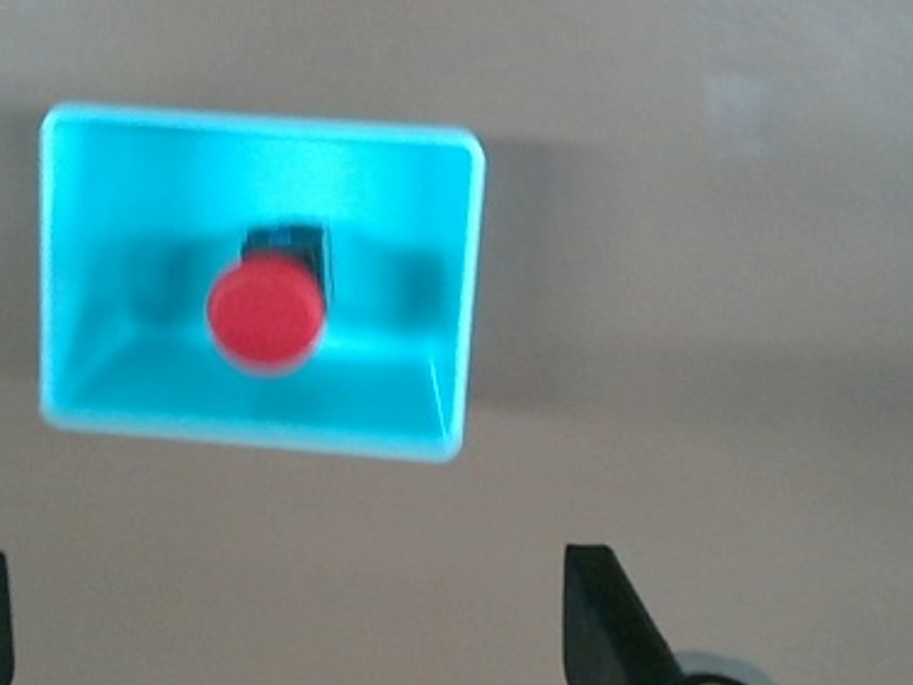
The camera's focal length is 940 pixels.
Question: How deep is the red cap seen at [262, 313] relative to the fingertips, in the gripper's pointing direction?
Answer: 14.0 cm

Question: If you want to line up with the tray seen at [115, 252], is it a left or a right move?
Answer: left

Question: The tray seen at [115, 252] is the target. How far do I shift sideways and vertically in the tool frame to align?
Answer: left 8.1 cm, then up 3.0 cm

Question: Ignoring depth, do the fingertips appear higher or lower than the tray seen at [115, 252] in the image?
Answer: lower

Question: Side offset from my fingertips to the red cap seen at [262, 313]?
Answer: left 1.8 cm

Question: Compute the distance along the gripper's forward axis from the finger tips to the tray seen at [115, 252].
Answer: 20.2 cm

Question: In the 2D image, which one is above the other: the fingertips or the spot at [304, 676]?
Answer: the fingertips

